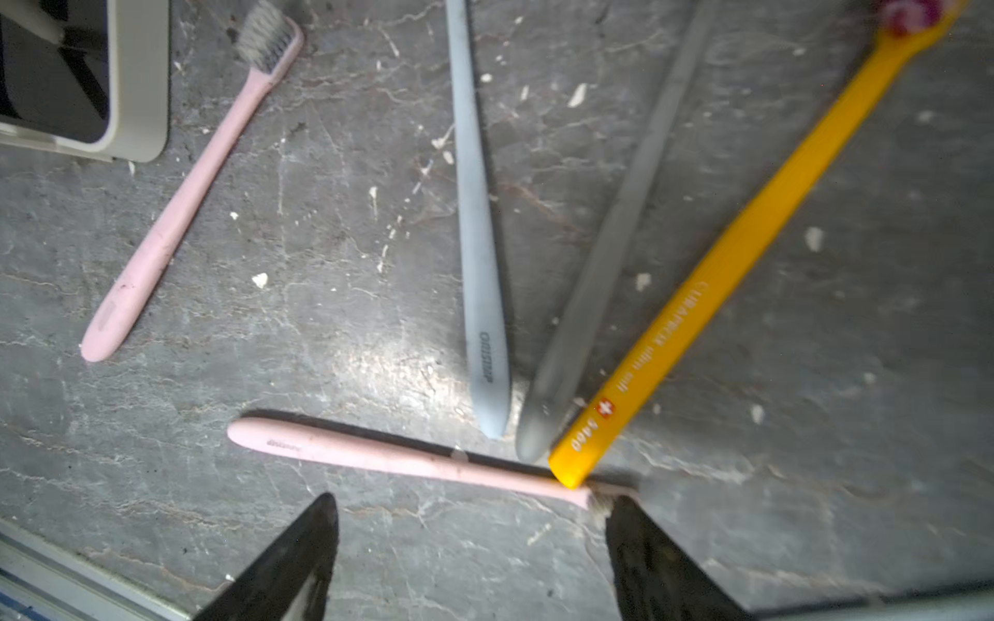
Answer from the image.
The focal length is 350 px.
[request] Tell the distance of the fingers tips to the yellow toothbrush. Answer in cm.
[reply] 8.5
